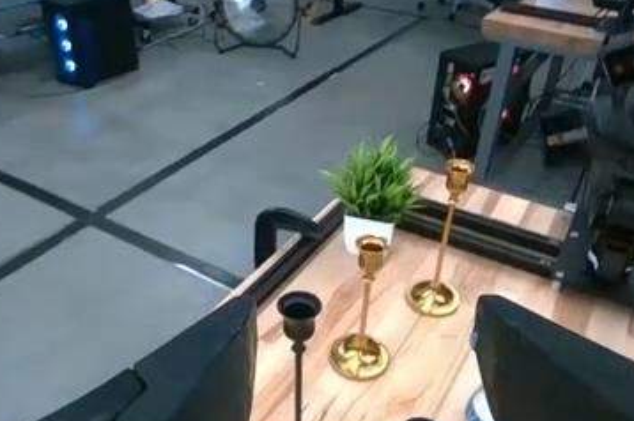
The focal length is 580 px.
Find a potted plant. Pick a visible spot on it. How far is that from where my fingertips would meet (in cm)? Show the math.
Where the fingertips would meet: at (370, 326), depth ≈ 11.0 cm
Potted plant: at (371, 183), depth ≈ 76.6 cm
Forward = object depth − fingertip depth = 76.6 − 11.0 = 65.6 cm
Right of the fingertips ≈ 6.1 cm
Down from the fingertips ≈ -7.7 cm
Total distance = √(forward² + right² + down²) = √(65.6² + 6.1² + (-7.7)²) = 66.3 cm
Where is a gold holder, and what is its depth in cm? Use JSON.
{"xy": [358, 354], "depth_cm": 67.0}
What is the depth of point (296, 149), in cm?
313.9
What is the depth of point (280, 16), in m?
4.478
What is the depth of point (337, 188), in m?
0.797
